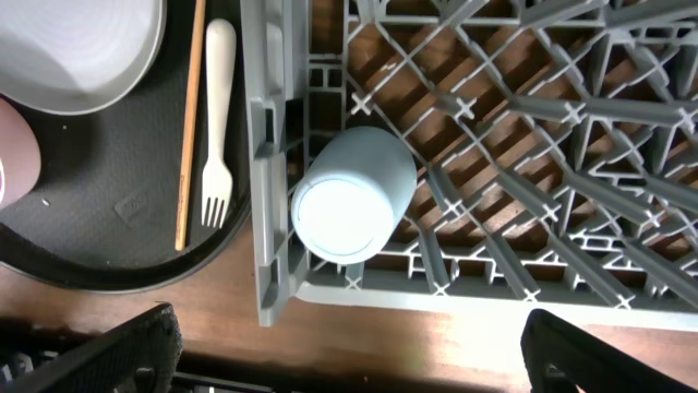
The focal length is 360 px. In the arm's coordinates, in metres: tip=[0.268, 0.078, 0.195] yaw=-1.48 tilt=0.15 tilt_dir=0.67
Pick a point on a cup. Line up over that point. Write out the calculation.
Cup: pixel (354, 191)
Where the gripper would land: (361, 209)
Offset right in the image ≈ -0.003 m
Offset up in the image ≈ 0.009 m
Image right, in the arm's axes = (cos(yaw), sin(yaw)) = (cos(-1.48), sin(-1.48)) = (0.091, -0.996)
Image up, in the arm's axes = (-sin(yaw), cos(yaw)) = (0.996, 0.091)
Move = offset right × image right + offset up × image up = -0.003 × (0.091, -0.996) + 0.009 × (0.996, 0.091) = (0.009, 0.004) m
Goal = tip + move = (0.268, 0.078) + (0.009, 0.004) = (0.277, 0.082) m
Length of the move = √(0.009² + 0.004²) = 0.010 m
Lined up before the move (within 0.02 m)? 0.010 < 0.02, so yes
